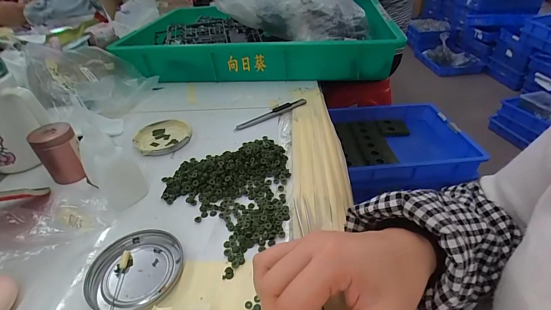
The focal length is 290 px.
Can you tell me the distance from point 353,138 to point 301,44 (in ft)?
2.042

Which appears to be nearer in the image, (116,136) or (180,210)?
(180,210)

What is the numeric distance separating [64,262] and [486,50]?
2.922m

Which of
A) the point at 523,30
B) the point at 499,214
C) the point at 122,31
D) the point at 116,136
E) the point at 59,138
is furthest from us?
the point at 523,30

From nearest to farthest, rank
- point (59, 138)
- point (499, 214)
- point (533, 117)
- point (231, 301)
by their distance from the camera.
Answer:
1. point (231, 301)
2. point (499, 214)
3. point (59, 138)
4. point (533, 117)

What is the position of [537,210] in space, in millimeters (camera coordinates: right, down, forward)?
(202, 43, 227)

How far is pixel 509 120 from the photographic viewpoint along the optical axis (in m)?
1.629

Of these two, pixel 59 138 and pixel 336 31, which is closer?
pixel 59 138

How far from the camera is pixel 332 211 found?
12.07 inches

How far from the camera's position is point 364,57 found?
1.697 feet

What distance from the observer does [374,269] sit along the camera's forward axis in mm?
182

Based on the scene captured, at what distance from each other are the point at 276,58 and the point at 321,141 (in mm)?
214

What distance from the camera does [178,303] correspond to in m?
0.239

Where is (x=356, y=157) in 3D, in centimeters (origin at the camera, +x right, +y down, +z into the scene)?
(27.0, 0.8, 97.9)

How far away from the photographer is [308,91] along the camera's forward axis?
0.532 meters

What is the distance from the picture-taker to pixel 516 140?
1634mm

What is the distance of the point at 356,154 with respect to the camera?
39.07 inches

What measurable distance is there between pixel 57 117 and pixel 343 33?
0.533 m

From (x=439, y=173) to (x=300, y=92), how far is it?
0.587 m

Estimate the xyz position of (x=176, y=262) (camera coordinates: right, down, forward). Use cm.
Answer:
(-9.1, 9.9, 27.0)

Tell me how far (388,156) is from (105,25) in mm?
854

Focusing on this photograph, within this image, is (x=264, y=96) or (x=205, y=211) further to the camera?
(x=264, y=96)

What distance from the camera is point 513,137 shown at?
1.634 meters
